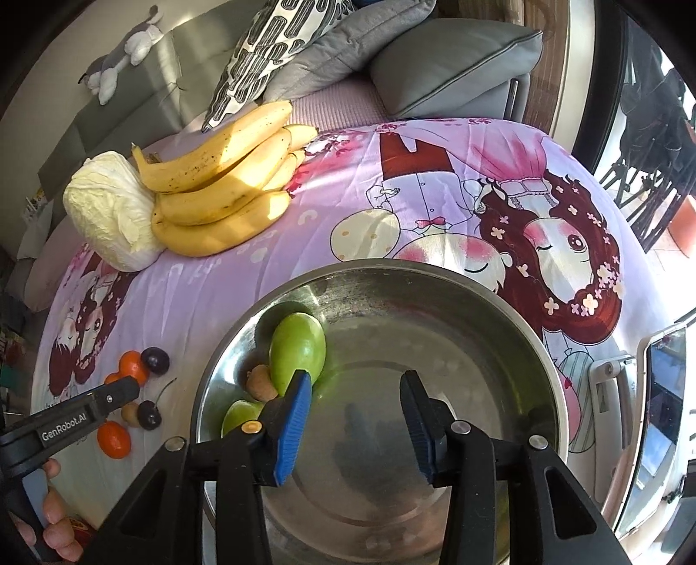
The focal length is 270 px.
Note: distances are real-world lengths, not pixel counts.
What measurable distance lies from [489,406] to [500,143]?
1.037ft

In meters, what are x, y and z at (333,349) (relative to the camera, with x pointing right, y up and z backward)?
(-0.014, -0.030, -0.188)

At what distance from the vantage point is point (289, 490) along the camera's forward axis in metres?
0.145

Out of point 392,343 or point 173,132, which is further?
point 173,132

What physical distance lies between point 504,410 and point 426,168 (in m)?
0.247

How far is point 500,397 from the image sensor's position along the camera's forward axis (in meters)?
0.144

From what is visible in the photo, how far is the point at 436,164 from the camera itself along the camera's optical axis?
10.20 inches

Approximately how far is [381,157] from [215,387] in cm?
29.0

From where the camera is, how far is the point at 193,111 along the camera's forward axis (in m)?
0.673

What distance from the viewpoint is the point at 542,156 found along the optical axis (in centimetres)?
23.7

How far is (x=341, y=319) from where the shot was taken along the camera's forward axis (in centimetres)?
19.1

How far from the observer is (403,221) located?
222 millimetres

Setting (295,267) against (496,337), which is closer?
(496,337)

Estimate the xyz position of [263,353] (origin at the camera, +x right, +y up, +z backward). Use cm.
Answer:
(-6.4, -3.3, -18.3)

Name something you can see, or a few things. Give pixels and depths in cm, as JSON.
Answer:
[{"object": "brown fruit", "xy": [260, 383], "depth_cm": 16.6}, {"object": "green apple", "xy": [298, 348], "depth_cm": 16.0}, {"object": "steel bowl", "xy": [435, 278], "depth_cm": 16.3}]

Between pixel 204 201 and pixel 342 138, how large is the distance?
0.214 m

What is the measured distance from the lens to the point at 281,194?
10.15 inches

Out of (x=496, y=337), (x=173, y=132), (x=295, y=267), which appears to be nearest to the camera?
(x=496, y=337)
